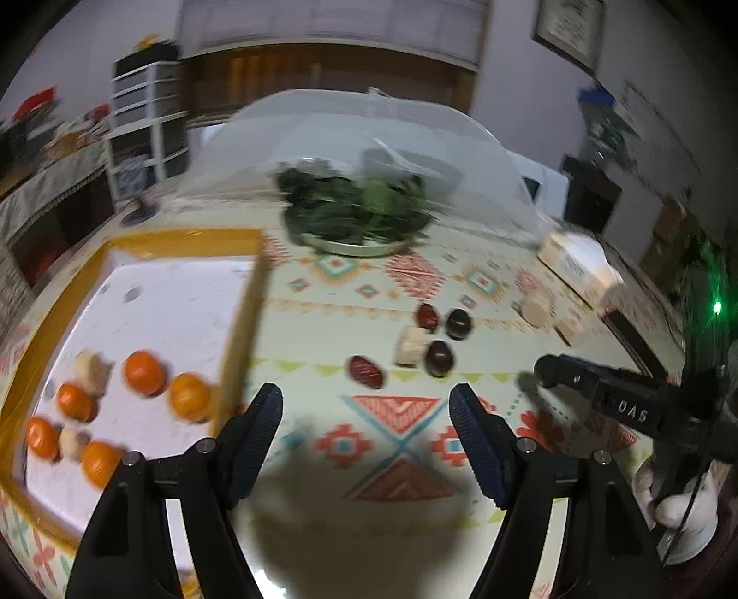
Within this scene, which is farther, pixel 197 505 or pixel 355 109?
pixel 355 109

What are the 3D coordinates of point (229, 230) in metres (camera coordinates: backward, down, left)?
(-0.271, -0.088, 0.148)

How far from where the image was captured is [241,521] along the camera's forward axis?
0.123m

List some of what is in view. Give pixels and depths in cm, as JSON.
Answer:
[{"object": "pale block", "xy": [412, 346], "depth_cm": 21.3}, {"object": "yellow-rimmed tray", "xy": [240, 332], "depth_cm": 19.0}, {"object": "oranges", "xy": [144, 372], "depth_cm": 15.4}]

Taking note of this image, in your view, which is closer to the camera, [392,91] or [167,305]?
[167,305]

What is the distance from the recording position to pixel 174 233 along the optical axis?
26.1 centimetres

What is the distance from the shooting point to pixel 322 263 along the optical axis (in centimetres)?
31.9

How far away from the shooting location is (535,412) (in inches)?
8.17

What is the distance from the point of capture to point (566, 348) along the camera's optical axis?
27.3 cm

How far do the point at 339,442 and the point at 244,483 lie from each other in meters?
0.114

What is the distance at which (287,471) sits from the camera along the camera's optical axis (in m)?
0.155

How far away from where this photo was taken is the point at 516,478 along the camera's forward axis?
0.062 metres

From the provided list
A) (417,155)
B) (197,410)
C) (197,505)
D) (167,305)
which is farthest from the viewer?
(417,155)

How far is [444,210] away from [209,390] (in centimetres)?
41.8

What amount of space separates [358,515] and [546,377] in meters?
0.161

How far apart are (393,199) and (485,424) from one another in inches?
11.94

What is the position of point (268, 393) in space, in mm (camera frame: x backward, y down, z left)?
(-101, 31, 37)

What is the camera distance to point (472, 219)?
17.28 inches
